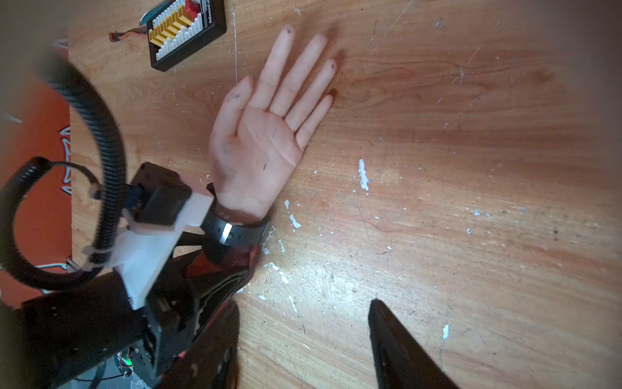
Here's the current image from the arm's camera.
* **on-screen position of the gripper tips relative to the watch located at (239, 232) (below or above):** below
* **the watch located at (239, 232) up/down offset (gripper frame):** 5.0cm down
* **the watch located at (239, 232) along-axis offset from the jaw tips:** 12.1cm
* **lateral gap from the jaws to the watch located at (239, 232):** 6.9cm left
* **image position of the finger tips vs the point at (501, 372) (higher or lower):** higher
